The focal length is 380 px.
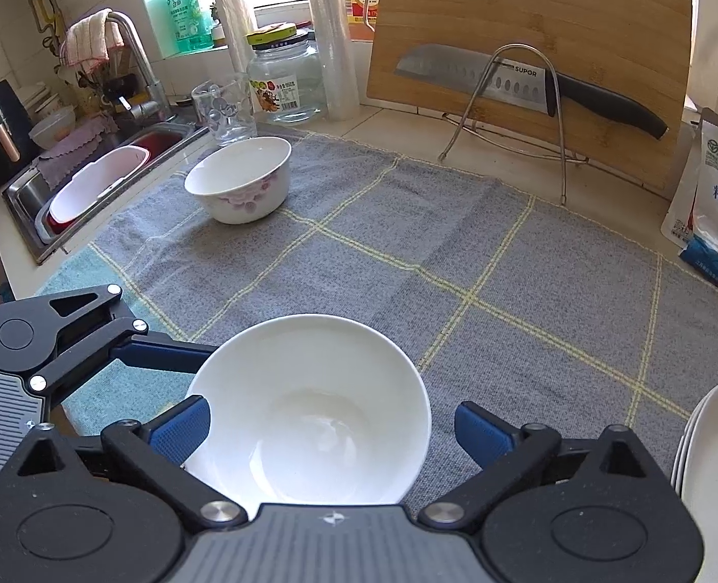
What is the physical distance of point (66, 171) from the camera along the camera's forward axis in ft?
2.60

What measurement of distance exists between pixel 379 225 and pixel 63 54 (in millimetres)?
778

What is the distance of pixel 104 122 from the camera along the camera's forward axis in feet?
2.77

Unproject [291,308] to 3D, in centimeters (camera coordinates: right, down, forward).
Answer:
(-5.0, 1.2, 27.7)

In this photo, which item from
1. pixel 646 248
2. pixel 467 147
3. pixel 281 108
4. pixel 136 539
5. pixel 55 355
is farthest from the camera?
pixel 281 108

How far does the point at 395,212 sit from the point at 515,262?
11.9 centimetres

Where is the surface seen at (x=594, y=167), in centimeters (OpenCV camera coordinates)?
(30.4, -16.2, 40.1)

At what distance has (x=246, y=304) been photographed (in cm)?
28.1

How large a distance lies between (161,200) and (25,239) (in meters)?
0.31

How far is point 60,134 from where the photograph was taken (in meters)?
0.77

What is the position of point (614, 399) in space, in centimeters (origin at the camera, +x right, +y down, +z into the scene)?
(17.1, 6.8, 20.2)

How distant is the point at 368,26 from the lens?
44.2 cm

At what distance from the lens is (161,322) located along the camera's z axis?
28.2 cm

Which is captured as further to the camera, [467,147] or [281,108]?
[281,108]

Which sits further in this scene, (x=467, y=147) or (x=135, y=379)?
(x=467, y=147)

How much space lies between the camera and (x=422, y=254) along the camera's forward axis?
30.4cm

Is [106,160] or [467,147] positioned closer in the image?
[467,147]

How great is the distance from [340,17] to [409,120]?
178mm

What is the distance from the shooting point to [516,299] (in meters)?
0.27

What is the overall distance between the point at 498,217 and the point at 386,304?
151 mm

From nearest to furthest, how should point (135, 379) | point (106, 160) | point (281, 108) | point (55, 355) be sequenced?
point (55, 355)
point (135, 379)
point (281, 108)
point (106, 160)

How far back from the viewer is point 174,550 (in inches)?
1.61

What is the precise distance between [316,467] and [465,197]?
30.0 centimetres
